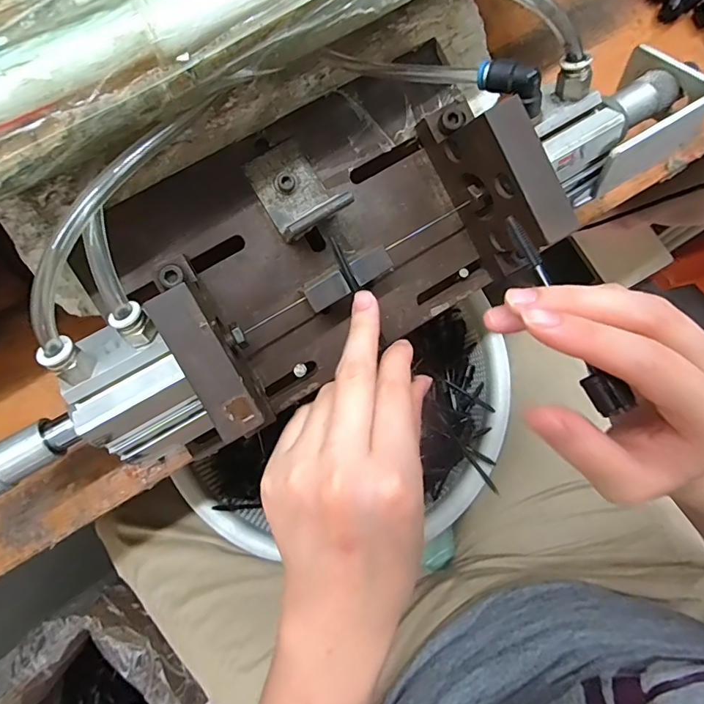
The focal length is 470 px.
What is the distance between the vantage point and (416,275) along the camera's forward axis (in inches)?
11.14

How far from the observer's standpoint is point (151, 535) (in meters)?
0.458

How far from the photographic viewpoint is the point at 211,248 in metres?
0.257

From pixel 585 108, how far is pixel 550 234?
7.1cm

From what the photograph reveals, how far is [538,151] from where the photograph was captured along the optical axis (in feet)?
0.707

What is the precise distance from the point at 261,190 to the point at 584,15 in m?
0.299

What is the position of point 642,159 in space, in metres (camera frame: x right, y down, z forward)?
(0.163, -0.110, 0.259)

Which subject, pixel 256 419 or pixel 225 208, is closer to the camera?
pixel 256 419

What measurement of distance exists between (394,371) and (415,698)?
25.6 cm

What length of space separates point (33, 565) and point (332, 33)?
122.1 centimetres

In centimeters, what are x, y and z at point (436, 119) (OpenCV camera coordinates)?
(4.7, -13.2, 25.1)

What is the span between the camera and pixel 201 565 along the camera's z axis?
0.452 m

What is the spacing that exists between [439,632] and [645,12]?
0.500m

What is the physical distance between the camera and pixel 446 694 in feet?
1.093

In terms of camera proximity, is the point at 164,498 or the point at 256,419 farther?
the point at 164,498

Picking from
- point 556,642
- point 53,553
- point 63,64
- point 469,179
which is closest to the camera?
point 63,64

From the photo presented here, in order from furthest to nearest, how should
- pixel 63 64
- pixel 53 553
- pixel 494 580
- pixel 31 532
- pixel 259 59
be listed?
pixel 53 553, pixel 494 580, pixel 31 532, pixel 259 59, pixel 63 64

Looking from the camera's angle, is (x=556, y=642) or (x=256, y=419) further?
(x=556, y=642)

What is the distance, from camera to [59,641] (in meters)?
0.514

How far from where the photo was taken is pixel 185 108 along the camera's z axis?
0.601ft

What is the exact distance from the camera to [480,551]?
458mm

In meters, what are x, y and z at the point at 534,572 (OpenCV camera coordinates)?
(0.150, 0.179, 0.419)

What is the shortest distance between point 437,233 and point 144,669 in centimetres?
53.7
